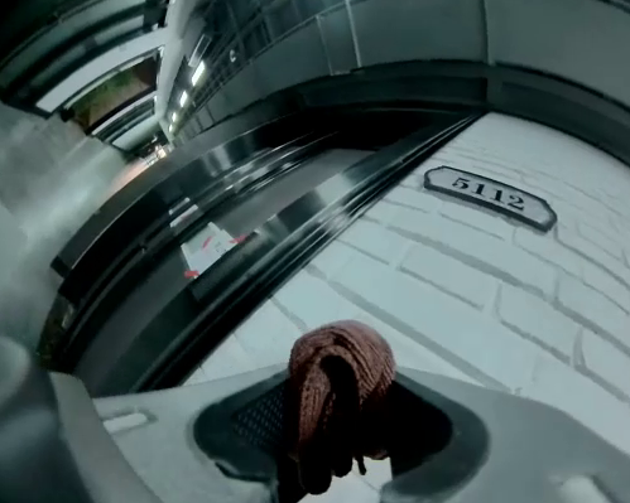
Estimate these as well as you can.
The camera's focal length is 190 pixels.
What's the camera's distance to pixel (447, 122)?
roughly 564 mm
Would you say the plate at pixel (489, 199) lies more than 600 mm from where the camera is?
no
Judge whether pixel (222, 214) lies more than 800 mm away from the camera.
yes
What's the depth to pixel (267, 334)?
roughly 215 mm
